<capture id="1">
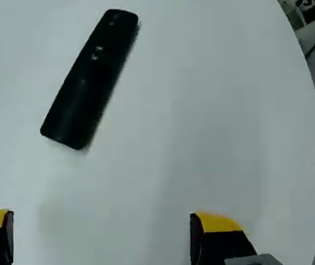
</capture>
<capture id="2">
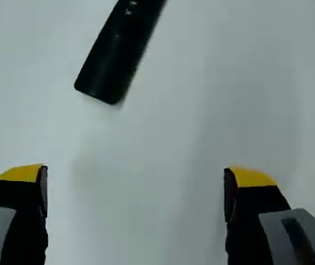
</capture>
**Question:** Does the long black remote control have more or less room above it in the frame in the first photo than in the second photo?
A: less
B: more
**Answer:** B

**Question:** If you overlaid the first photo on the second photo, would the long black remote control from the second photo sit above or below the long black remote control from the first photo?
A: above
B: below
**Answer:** A

